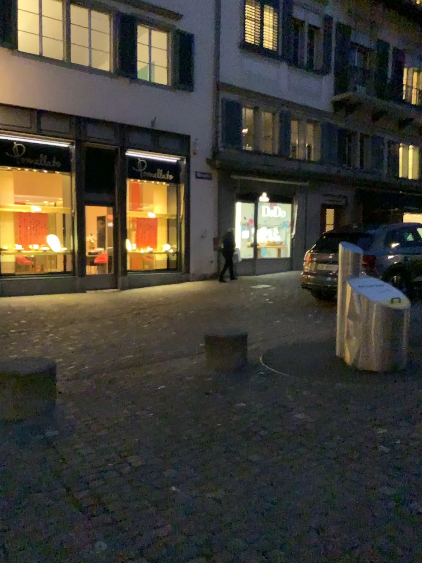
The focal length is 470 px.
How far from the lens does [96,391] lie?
4.41 m

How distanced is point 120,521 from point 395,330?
347 centimetres

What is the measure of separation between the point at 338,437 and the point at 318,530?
1.08 metres

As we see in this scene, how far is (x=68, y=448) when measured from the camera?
320 centimetres

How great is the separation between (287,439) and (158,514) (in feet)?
3.83

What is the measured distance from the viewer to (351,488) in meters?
2.55

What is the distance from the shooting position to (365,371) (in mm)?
4730

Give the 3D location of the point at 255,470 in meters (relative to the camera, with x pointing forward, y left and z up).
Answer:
(2.79, -0.27, -1.16)

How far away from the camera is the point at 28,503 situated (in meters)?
2.53

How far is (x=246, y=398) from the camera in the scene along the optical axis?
414cm

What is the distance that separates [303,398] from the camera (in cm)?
406

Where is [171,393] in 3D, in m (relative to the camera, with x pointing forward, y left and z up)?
(4.32, 0.36, -1.09)

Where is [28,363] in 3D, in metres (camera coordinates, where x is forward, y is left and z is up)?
(4.13, 1.60, -0.77)

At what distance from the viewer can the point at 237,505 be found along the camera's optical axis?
242 centimetres

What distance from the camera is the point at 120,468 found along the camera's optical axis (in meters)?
2.89
